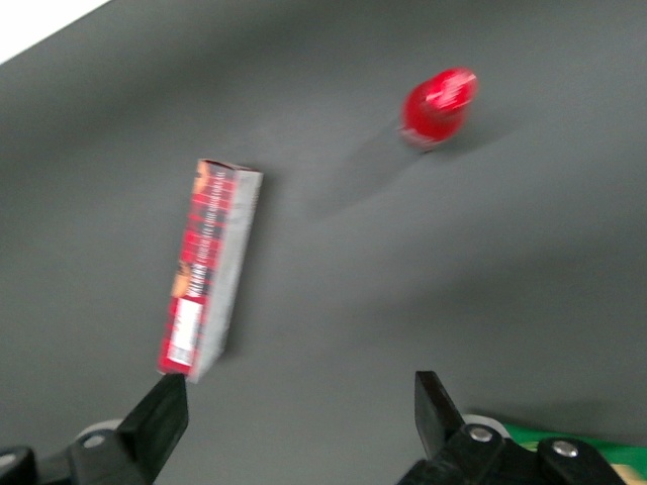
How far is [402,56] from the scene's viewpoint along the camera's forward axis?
412mm

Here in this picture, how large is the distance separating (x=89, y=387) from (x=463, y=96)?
549 mm

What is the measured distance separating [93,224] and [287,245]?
240mm

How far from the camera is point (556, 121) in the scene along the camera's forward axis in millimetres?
402

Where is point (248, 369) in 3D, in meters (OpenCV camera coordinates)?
(-0.095, 0.148, 0.478)

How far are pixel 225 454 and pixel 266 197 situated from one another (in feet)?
1.09

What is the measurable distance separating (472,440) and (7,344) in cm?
61.8

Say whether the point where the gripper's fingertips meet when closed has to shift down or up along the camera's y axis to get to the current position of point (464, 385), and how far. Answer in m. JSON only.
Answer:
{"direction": "down", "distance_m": 0.107}

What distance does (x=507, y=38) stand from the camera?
39.8 cm

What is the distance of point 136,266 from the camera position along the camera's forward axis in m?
0.47

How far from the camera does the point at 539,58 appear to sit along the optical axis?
1.299 feet

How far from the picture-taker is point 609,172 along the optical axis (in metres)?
0.40

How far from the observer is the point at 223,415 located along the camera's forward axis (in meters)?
0.49

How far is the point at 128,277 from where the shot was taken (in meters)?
0.48

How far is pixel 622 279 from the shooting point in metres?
0.42

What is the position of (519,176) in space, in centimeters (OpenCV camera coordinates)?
(20.4, -7.6, 41.4)

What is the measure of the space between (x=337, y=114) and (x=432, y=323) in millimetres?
257

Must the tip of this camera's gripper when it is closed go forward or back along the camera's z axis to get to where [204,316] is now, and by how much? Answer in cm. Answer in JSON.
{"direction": "forward", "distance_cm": 22.2}

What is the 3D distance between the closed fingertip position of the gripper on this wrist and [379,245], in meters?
0.29

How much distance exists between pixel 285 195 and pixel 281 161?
0.126 feet

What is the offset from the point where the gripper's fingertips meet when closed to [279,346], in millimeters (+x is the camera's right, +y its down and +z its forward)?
(-44, 66, 307)

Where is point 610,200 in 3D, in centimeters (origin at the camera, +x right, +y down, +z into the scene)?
(29.6, -4.9, 40.7)
